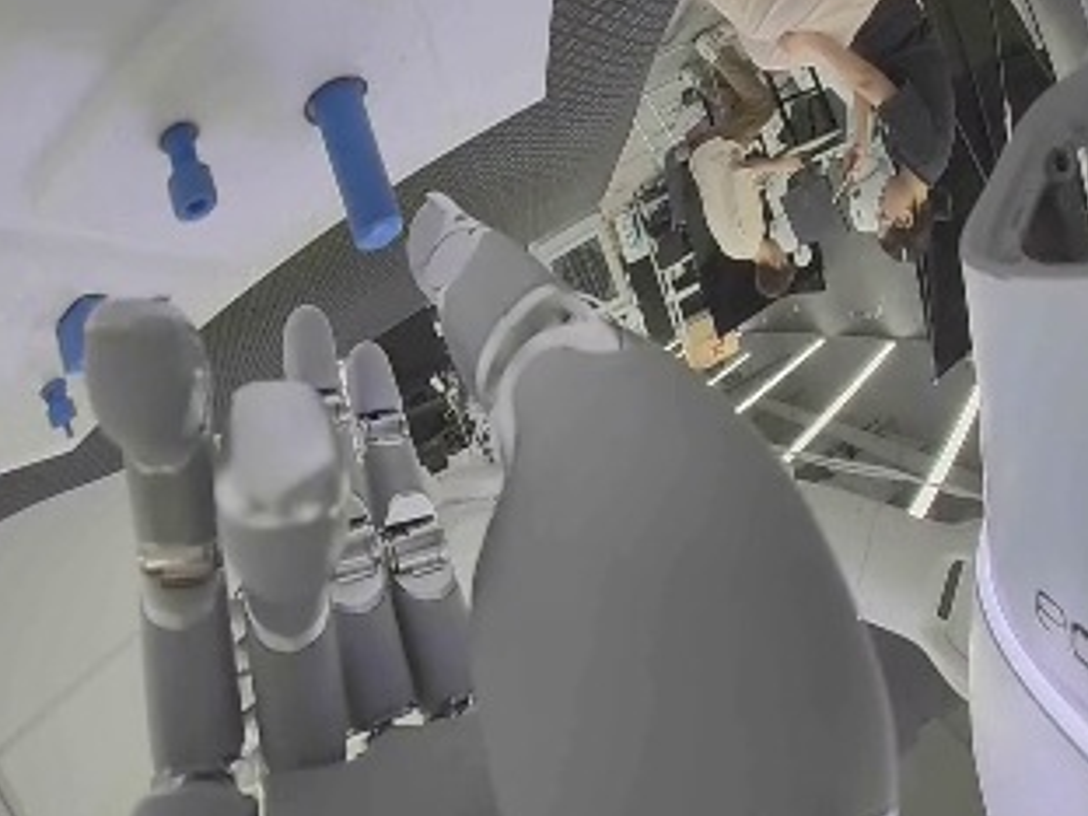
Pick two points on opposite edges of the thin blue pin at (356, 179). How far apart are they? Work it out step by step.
True size ≈ 4.6 cm
Edges: (330, 80), (375, 246)
Size in pixels = √((375 - 330)² + (246 - 80)²) = 172 px
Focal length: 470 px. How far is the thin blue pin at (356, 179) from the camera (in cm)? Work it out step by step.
Distance from the camera = focal length × true size / size in pixels = 470 × 4.6 / 172 = 12.6 cm
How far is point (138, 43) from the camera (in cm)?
7.0
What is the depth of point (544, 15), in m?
0.156
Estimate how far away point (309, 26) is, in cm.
10.1
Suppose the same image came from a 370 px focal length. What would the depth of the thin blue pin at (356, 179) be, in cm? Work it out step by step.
Distance from the camera = focal length × true size / size in pixels = 370 × 4.6 / 172 = 9.9 cm
